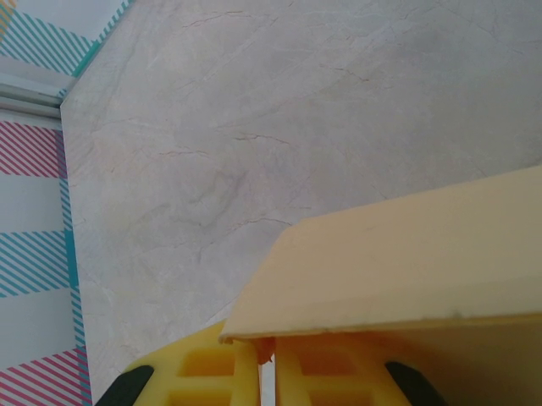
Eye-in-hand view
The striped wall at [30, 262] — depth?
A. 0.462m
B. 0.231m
A.
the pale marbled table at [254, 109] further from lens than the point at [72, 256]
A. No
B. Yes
A.
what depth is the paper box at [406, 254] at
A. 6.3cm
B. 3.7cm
A.
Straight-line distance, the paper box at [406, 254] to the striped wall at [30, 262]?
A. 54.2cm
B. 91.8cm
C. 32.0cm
A.
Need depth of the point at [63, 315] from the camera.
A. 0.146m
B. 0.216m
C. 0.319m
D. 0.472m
D.
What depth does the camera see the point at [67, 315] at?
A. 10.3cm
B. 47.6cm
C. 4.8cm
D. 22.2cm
B.
